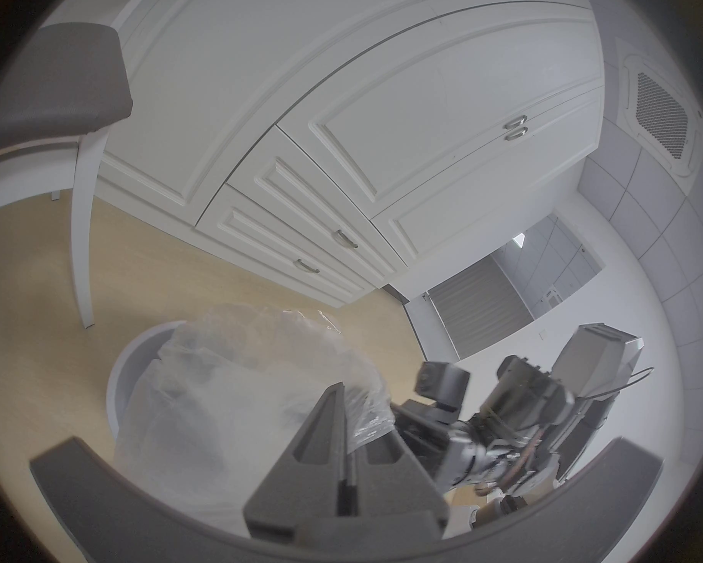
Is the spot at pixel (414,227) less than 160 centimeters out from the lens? yes
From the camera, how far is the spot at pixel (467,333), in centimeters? About 558.3 centimeters from the camera.
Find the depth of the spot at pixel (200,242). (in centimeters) It's about 52.0 centimeters away.
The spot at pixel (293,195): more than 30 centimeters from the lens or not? yes
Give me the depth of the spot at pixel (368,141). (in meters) Roughly 0.429 meters from the viewpoint.
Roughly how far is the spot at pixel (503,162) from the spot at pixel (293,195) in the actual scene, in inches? Best guess: 28.6 inches.
